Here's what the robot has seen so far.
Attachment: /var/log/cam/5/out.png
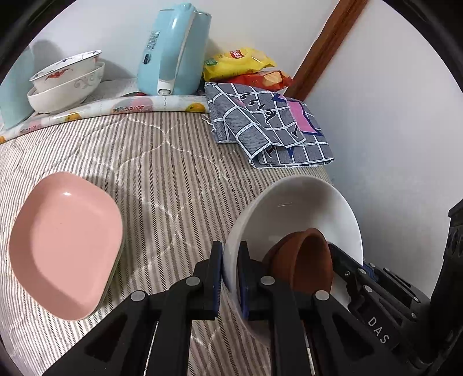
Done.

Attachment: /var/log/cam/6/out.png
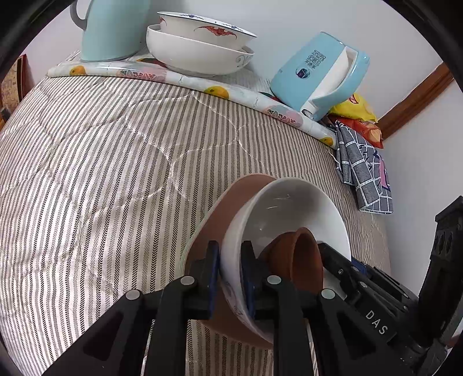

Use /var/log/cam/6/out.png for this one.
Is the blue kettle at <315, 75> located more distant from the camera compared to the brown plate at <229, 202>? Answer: yep
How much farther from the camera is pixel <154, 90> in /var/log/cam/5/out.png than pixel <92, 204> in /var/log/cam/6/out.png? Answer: 0.151 meters
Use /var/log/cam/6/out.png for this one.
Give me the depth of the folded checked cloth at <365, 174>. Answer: 0.270 meters
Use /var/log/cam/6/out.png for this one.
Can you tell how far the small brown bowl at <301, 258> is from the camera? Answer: 0.127 meters
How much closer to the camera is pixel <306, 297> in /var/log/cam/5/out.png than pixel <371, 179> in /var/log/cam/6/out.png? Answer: 0.199 meters
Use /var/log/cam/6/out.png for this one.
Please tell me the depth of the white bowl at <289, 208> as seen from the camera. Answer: 0.141 meters
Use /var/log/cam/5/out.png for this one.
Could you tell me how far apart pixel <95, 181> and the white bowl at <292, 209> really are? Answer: 0.235 meters
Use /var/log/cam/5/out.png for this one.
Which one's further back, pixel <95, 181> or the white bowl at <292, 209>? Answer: pixel <95, 181>
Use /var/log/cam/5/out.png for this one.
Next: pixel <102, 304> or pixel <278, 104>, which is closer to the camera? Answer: pixel <102, 304>
